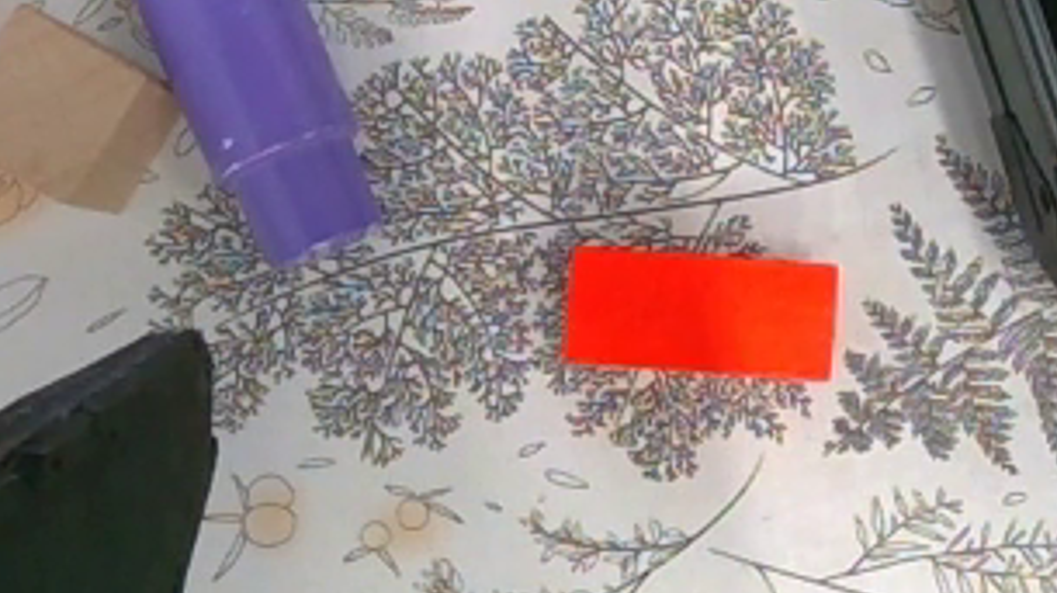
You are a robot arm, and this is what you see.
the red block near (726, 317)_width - 23 mm
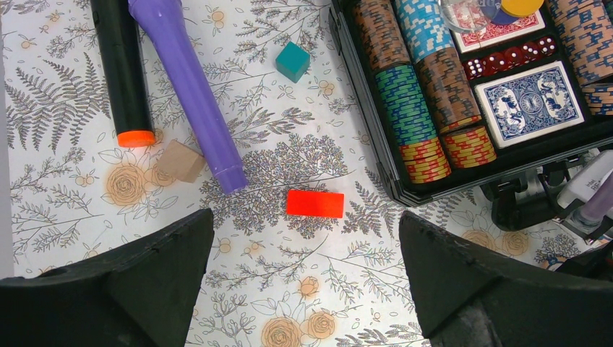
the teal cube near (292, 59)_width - 30 mm
